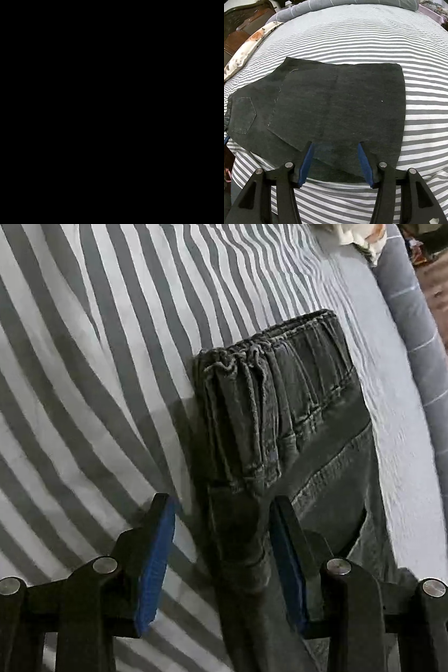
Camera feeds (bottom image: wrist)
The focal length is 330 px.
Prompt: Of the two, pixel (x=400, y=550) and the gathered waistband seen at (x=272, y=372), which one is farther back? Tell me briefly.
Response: Pixel (x=400, y=550) is further.

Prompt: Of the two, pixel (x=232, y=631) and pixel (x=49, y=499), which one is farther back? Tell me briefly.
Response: Pixel (x=232, y=631) is further.

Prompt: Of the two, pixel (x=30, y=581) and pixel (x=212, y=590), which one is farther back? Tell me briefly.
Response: Pixel (x=212, y=590) is further.

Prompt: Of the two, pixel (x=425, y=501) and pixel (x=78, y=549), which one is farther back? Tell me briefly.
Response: Pixel (x=425, y=501) is further.

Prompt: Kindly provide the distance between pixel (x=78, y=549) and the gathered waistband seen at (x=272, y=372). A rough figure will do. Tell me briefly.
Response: Around 10 cm, point to point.

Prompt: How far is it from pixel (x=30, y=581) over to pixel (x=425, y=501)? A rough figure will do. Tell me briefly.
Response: I'd say 71 cm.

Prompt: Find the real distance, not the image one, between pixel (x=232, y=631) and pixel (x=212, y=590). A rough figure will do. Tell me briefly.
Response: Approximately 2 cm.

